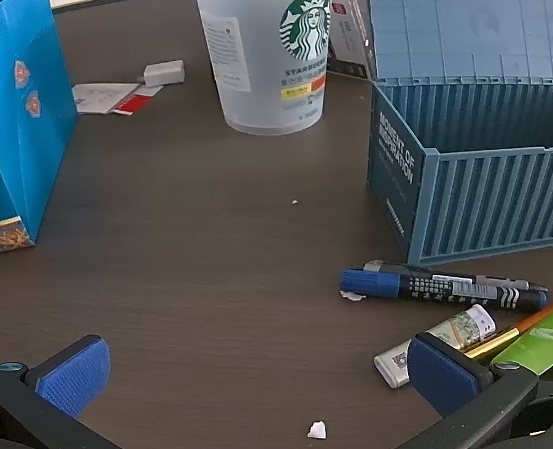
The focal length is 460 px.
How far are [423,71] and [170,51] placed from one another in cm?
39.9

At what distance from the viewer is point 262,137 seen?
0.467 meters

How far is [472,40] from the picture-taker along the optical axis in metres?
0.331

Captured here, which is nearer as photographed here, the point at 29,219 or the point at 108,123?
the point at 29,219

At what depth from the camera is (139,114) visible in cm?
53.3

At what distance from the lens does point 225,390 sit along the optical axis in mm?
247

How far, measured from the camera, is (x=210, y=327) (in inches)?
11.11

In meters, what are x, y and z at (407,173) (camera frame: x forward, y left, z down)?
(0.294, -0.088, -0.034)

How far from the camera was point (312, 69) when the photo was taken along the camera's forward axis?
43.3cm

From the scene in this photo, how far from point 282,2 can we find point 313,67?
81 millimetres

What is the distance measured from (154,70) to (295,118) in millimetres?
252

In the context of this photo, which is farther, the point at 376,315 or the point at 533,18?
the point at 533,18

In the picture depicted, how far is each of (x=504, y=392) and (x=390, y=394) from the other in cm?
16.8

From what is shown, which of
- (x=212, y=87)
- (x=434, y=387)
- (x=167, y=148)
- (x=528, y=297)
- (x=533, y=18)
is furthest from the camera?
(x=212, y=87)

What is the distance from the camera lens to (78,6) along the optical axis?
1.822ft

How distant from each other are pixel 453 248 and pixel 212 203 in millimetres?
200

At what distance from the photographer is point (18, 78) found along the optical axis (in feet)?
1.187

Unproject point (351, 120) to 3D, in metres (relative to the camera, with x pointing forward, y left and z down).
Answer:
(0.485, -0.083, -0.114)

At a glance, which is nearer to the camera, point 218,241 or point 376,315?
point 376,315

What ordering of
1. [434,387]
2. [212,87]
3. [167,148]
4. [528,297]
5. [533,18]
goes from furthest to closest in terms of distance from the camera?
[212,87], [167,148], [533,18], [528,297], [434,387]

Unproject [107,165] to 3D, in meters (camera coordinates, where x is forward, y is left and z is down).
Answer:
(0.446, 0.175, -0.062)

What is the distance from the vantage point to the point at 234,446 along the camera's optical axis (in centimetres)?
21.9

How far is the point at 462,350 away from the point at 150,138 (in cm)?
38.4
